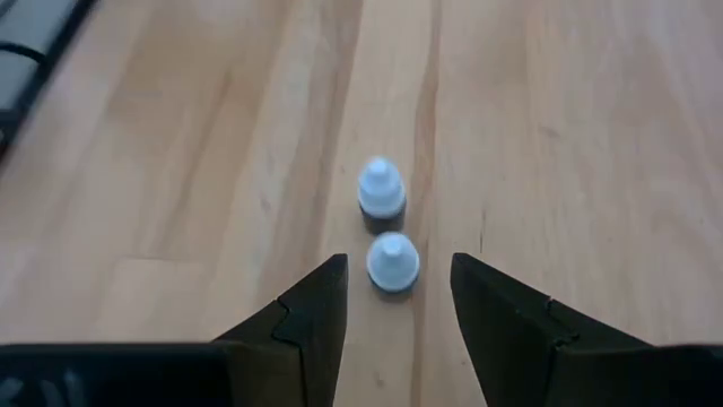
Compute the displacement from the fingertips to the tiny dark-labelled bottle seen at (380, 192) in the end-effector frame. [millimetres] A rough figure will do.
left: 5; up: 14; forward: 27
